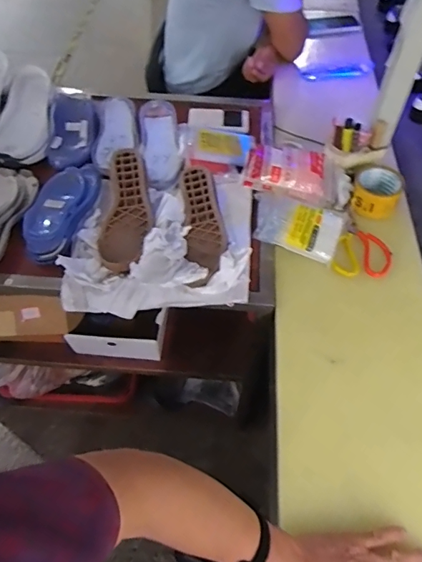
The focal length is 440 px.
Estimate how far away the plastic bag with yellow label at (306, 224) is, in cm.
82.6
